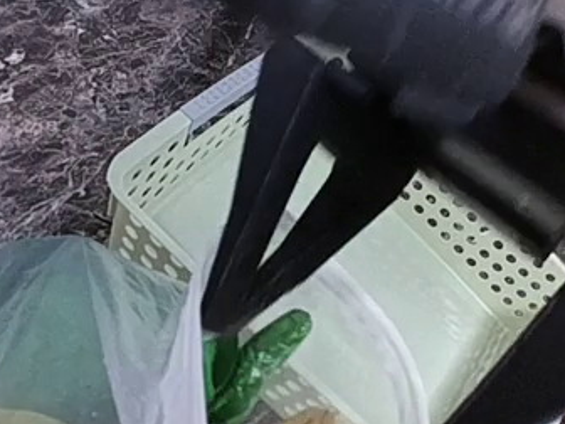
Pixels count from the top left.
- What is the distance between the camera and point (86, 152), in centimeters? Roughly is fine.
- Around 37 cm.
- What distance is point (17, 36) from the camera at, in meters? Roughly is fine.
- Around 0.39 m.
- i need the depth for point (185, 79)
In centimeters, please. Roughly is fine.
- Around 43 cm.
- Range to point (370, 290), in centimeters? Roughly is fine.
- Around 41 cm.
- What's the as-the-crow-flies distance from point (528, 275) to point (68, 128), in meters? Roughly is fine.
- Around 0.35 m.
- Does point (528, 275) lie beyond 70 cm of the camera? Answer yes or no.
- No.
